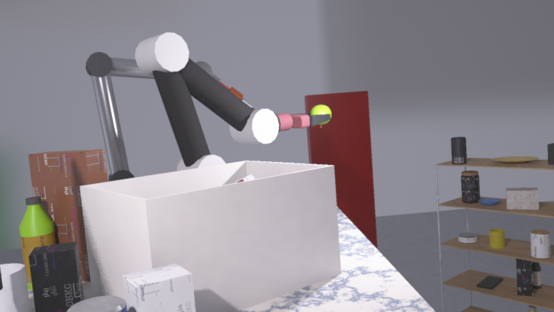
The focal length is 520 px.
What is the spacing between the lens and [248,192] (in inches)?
35.35

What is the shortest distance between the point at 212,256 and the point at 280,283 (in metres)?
0.16

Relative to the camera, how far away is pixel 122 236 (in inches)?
34.19

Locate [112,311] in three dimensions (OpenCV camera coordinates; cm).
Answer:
(-20.3, 19.2, 64.2)

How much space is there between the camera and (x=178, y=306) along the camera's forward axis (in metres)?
0.71

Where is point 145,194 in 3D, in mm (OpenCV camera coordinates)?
(-277, 80, 1094)

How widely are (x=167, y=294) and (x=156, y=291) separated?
17 millimetres

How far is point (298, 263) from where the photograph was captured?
38.39 inches

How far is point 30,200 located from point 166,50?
44.3cm

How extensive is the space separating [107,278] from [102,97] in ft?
2.36

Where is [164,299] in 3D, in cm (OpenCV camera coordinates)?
(-15.2, 19.3, 69.9)

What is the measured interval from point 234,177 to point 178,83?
0.26 metres

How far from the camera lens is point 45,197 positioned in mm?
1150

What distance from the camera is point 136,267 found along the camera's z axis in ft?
2.75

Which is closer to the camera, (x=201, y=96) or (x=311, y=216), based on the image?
(x=311, y=216)

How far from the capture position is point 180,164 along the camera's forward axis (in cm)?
133.6

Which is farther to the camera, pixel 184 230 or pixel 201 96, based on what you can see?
pixel 201 96

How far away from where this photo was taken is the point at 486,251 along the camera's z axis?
7.575ft

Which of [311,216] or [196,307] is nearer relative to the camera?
[196,307]

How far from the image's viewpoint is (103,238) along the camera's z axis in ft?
3.09

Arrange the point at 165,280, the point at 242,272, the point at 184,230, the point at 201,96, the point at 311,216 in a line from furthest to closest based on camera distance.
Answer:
the point at 201,96 → the point at 311,216 → the point at 242,272 → the point at 184,230 → the point at 165,280

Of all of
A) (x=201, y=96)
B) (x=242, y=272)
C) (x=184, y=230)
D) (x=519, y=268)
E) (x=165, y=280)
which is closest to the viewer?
(x=165, y=280)

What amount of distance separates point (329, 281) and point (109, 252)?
41.6 cm
